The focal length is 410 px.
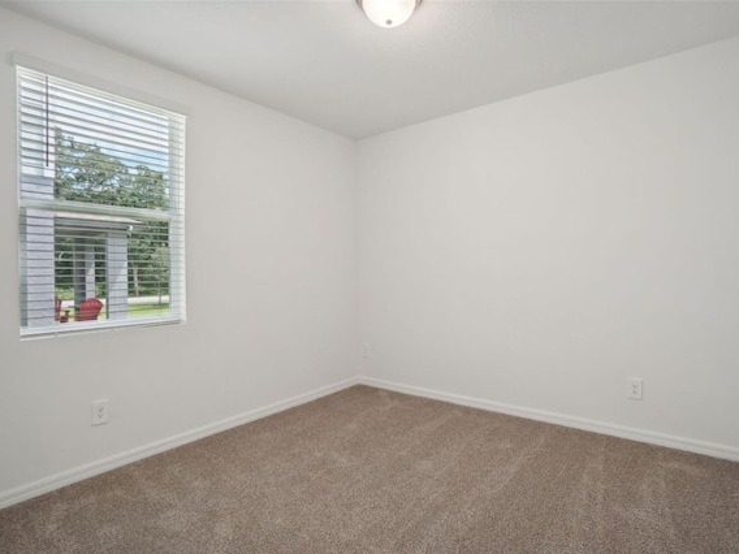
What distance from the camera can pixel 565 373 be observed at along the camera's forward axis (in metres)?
2.84

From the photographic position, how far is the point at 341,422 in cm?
302

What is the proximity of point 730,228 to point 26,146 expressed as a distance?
376cm

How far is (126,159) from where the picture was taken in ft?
8.12

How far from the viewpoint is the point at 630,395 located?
8.45 ft

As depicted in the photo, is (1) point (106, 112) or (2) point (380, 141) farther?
(2) point (380, 141)

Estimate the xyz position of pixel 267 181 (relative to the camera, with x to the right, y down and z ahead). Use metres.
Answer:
(-0.79, -0.75, 3.22)

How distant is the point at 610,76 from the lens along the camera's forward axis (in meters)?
2.61

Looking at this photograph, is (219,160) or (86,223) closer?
(86,223)

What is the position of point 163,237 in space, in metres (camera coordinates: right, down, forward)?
(-1.32, -0.25, 2.67)

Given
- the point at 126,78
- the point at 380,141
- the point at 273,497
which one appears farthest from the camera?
the point at 380,141

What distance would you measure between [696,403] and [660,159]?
1480mm

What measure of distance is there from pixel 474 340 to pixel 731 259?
1.70 m

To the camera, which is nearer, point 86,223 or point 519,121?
point 86,223

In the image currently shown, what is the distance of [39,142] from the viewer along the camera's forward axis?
7.01ft

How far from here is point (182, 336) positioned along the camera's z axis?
107 inches

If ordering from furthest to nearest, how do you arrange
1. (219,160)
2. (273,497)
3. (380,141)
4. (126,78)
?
(380,141)
(219,160)
(126,78)
(273,497)

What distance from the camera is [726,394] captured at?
227 cm

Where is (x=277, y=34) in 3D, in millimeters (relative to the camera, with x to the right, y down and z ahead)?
(-489, -1301, 2215)

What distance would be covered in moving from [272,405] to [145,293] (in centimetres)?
129

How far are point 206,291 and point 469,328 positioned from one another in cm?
201

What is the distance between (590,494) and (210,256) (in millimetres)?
2646

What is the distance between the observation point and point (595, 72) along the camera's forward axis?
8.59ft
